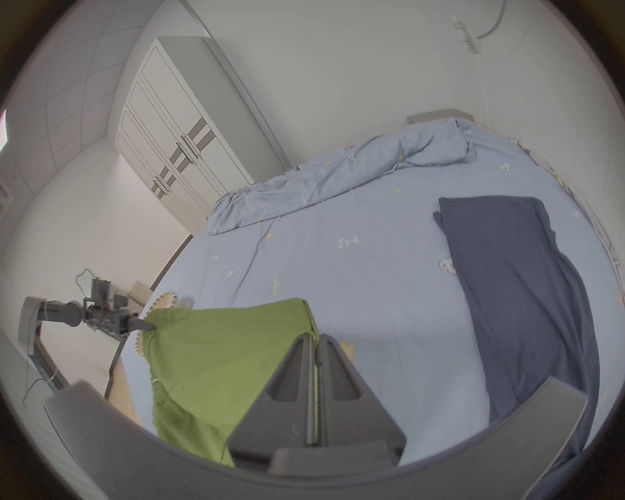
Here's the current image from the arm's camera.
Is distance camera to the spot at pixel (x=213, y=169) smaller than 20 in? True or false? false
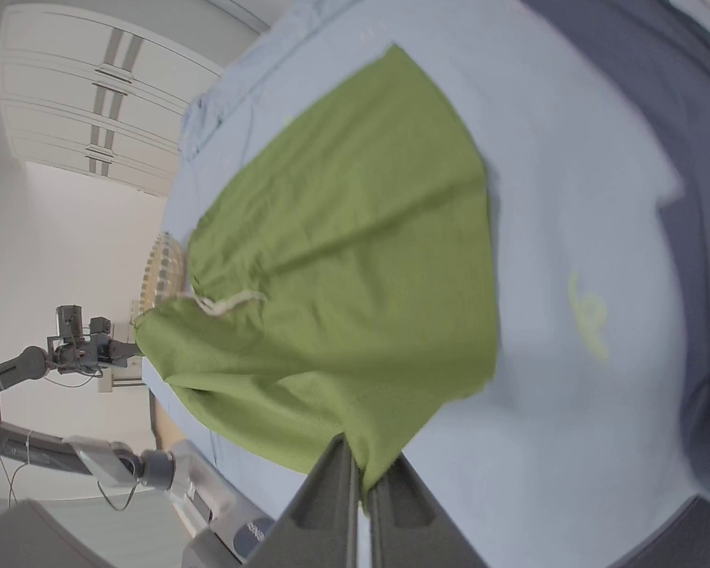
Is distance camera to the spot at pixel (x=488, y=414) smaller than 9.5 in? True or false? true
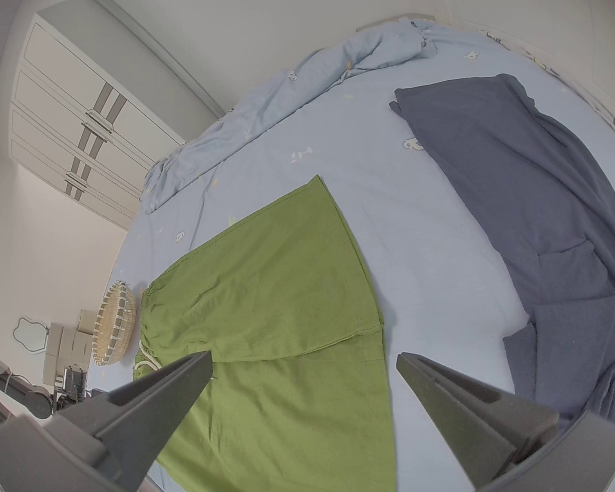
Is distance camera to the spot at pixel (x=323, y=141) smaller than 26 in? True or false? true
